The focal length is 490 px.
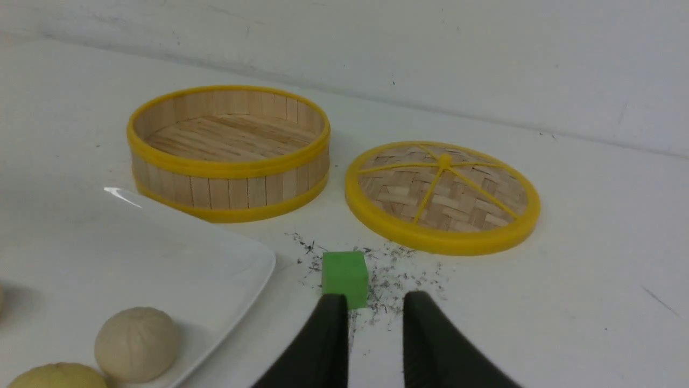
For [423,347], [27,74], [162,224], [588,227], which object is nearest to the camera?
[423,347]

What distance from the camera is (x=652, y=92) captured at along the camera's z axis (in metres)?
0.672

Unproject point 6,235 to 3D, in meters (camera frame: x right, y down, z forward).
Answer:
(-0.319, 0.030, 0.448)

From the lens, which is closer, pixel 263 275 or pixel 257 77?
pixel 263 275

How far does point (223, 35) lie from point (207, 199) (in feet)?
1.563

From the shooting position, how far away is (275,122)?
2.086ft

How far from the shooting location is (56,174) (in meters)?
0.547

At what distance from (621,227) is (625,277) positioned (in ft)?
0.312

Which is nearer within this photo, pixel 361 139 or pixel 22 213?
pixel 22 213

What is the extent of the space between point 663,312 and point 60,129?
71.6 cm

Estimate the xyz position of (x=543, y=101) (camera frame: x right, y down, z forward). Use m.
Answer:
(0.280, -0.151, 0.729)

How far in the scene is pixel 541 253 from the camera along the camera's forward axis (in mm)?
496

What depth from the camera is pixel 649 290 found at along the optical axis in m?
0.458

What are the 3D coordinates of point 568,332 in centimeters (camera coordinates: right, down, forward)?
(17.7, 10.7, 40.6)

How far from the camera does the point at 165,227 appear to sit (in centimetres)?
46.7

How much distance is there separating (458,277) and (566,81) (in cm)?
40.6

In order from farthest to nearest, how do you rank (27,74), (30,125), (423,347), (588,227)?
(27,74)
(30,125)
(588,227)
(423,347)

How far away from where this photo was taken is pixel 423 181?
1.747ft

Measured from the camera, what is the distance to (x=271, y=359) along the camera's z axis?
359mm

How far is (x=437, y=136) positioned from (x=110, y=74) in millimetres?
559

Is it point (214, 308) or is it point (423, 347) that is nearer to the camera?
point (423, 347)

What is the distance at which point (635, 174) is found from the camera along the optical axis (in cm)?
65.9

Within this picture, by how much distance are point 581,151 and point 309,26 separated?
459mm
